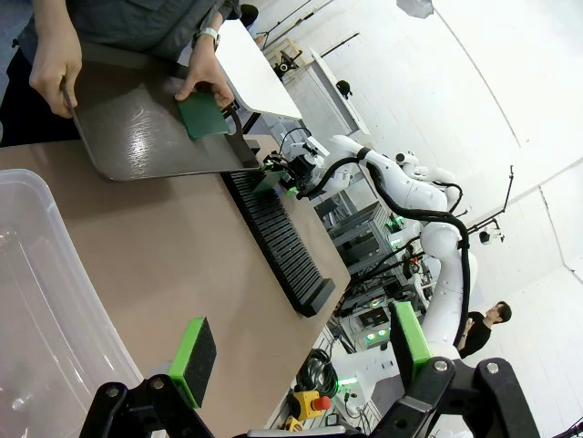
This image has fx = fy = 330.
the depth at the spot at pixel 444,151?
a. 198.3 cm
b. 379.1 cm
b.

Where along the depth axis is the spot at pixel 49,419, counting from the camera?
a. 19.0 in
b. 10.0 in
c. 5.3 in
b.

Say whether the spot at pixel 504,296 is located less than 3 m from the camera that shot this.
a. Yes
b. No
b.

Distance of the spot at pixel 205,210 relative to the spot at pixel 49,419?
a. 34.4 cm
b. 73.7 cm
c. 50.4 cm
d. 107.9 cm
c.

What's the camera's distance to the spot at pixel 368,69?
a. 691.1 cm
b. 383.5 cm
b.

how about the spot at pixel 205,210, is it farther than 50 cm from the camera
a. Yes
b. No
a.

